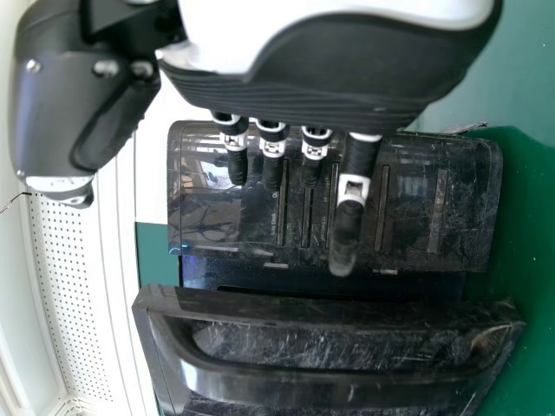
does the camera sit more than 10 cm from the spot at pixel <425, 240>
yes

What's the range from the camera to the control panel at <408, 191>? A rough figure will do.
Its depth is about 22 cm.

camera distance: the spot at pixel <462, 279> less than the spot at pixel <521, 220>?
no

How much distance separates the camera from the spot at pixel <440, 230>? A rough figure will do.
It's roughly 22 cm from the lens.

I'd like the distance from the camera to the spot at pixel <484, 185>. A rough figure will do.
I'd estimate 21 cm.

